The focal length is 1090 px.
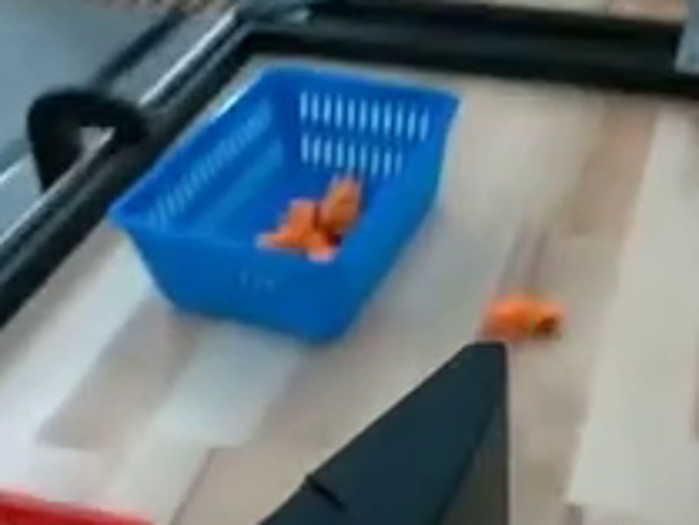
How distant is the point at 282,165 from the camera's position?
608mm

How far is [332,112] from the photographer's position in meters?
0.594

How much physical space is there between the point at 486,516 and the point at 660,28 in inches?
25.78

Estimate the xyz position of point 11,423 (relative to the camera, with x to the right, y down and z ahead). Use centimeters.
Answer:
(-13.7, 6.6, 48.4)

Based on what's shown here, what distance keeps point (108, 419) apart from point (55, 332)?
0.220 ft

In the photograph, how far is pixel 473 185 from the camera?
0.590 m

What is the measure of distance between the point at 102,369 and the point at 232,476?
93mm

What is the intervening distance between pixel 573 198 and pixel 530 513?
212 millimetres

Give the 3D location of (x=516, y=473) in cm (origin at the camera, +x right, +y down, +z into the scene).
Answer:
(6.7, 8.3, 42.9)

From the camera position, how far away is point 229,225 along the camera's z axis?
22.51 inches

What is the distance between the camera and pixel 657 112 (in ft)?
2.081

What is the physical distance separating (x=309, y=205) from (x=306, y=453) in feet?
0.500

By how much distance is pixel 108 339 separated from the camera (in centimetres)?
52.1

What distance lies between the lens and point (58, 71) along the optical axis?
2.553 metres

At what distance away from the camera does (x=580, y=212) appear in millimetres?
561

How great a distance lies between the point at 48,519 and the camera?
370mm

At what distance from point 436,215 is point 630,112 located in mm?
153

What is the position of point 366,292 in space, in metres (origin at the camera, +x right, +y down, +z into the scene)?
(0.010, 0.014, 0.513)
